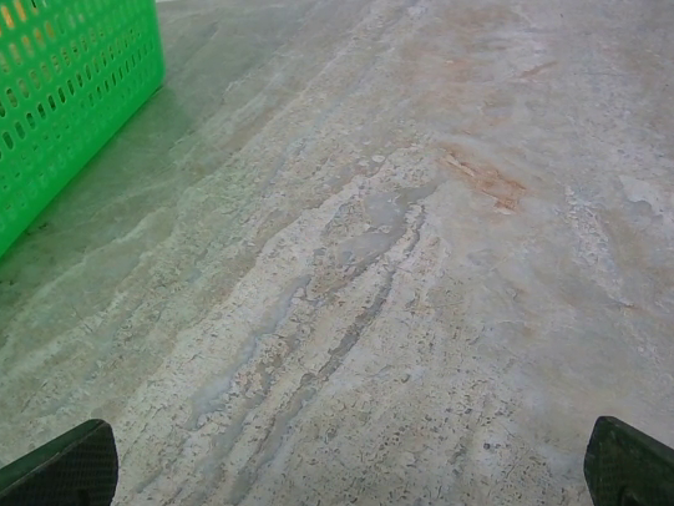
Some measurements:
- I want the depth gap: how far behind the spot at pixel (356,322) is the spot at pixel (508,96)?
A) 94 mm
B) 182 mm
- A) 94 mm
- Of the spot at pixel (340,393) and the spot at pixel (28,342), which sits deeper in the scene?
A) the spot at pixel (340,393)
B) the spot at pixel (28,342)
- B) the spot at pixel (28,342)
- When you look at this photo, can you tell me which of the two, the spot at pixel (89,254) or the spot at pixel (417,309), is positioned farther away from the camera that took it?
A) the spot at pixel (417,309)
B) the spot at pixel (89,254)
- B) the spot at pixel (89,254)
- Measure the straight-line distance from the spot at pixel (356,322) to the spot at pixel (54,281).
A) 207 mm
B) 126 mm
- B) 126 mm
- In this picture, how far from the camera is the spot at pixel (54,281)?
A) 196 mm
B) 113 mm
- A) 196 mm
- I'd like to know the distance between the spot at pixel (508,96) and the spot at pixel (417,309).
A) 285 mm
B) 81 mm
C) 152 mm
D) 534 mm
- C) 152 mm
